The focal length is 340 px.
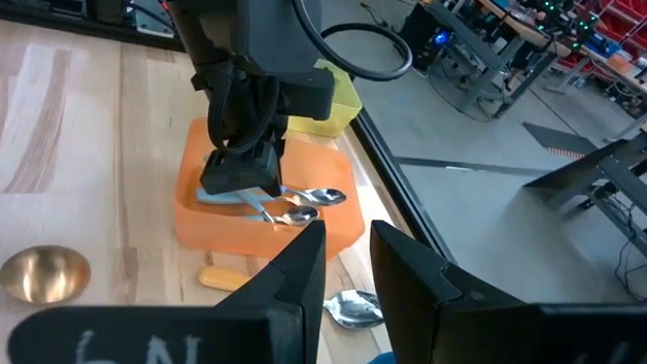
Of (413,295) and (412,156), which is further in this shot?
(412,156)

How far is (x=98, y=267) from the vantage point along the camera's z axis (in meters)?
0.282

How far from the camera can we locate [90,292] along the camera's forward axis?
26.8cm

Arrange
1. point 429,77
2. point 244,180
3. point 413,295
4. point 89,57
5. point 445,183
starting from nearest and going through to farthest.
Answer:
point 413,295, point 244,180, point 89,57, point 445,183, point 429,77

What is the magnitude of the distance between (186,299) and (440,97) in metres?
3.325

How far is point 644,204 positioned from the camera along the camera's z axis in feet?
6.906

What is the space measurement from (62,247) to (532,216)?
2762mm

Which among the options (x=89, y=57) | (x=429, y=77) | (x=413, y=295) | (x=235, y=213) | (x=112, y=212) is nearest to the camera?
(x=413, y=295)

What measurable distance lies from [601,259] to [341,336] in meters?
2.883

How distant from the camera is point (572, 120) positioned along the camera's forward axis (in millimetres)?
4523

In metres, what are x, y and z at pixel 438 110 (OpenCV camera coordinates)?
(1.034, -0.640, 3.005)

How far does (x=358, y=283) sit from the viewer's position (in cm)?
38.0

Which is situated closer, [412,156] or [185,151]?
[185,151]

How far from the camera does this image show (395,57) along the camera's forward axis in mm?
3438

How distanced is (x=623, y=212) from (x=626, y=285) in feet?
1.796

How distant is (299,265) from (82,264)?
0.933 feet

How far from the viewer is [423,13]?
3.302 meters

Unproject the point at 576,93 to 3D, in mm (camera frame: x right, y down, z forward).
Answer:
(4215, -1475, 5507)

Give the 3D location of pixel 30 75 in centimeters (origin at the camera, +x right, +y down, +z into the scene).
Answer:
(-34.0, -12.3, 38.5)

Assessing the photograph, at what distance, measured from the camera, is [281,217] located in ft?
1.274

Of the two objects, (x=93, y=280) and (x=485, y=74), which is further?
(x=485, y=74)

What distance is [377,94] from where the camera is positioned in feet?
8.964

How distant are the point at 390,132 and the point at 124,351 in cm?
245.4
